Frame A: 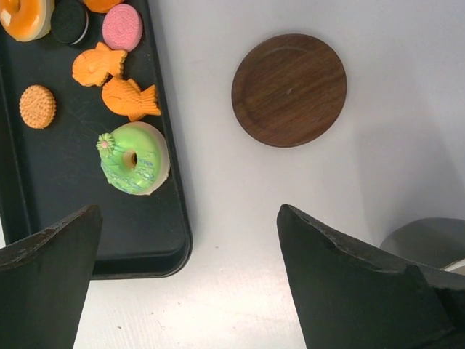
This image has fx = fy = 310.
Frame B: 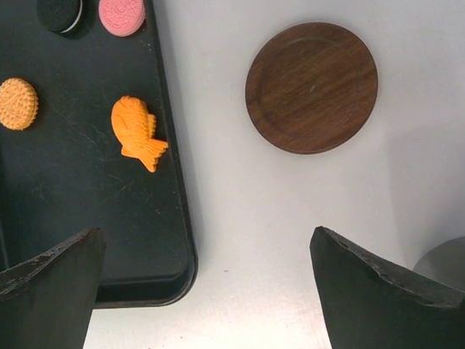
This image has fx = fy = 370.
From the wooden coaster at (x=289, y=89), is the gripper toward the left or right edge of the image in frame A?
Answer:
Left.
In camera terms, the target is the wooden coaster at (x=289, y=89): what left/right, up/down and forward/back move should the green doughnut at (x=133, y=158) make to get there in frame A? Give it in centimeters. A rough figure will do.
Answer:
13 cm to the right, then 5 cm up, then 5 cm back.
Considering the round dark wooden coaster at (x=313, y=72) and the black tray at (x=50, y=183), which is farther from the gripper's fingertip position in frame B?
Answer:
The black tray.
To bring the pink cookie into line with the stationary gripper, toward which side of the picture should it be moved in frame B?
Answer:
Right.
